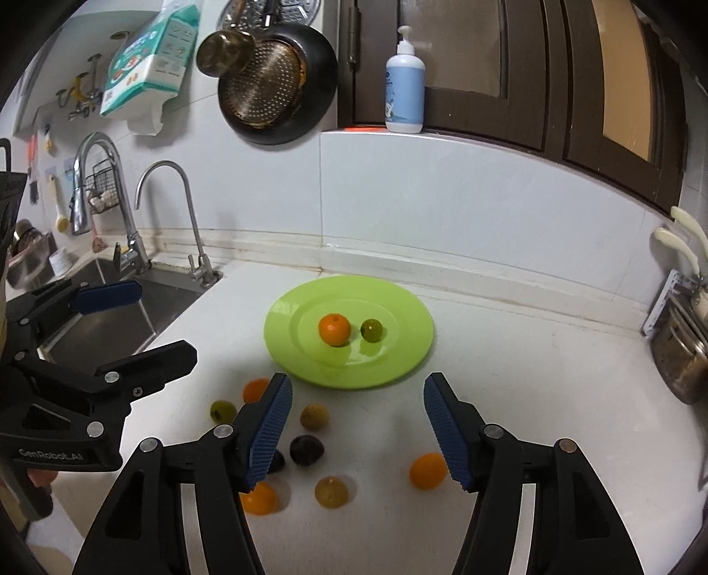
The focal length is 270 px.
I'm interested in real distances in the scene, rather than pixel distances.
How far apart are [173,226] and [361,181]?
505mm

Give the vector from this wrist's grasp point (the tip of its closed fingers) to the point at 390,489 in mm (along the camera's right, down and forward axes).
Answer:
(27, 124, 67)

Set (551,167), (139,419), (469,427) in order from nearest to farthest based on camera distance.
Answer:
(469,427) < (139,419) < (551,167)

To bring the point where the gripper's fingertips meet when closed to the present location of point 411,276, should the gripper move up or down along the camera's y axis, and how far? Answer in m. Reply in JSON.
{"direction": "up", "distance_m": 0.084}

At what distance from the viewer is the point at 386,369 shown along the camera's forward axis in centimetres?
29.3

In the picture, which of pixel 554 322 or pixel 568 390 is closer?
pixel 568 390

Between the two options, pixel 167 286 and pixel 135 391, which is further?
pixel 167 286

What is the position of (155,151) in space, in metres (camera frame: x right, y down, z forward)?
(-0.489, -0.368, 0.443)

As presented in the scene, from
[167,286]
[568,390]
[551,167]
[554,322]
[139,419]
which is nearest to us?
[139,419]

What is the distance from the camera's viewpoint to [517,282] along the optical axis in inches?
15.82

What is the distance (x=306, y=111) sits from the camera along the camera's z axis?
12.73 inches

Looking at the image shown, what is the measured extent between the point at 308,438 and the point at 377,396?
94 mm

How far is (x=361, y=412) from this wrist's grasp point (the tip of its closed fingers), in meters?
0.15

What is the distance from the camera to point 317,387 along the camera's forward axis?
289 millimetres

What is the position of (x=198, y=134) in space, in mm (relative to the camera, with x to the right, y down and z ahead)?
(-321, -344, 401)

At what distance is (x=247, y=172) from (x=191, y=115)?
0.20 meters

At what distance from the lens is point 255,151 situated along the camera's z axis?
16.00 inches

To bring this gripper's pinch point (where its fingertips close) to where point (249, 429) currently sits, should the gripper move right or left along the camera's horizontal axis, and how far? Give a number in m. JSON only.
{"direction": "left", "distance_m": 0.036}

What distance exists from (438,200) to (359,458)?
14.28 inches

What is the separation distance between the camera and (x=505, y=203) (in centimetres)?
35.1

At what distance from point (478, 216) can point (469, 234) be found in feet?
0.11

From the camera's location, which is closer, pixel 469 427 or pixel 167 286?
pixel 469 427

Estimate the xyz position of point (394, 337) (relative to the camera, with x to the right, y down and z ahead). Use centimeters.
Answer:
(4.7, 4.2, 34.4)

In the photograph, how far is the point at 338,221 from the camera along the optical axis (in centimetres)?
45.1

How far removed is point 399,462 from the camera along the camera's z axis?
0.715 ft

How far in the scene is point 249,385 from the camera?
24.1 centimetres

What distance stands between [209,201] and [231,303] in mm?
257
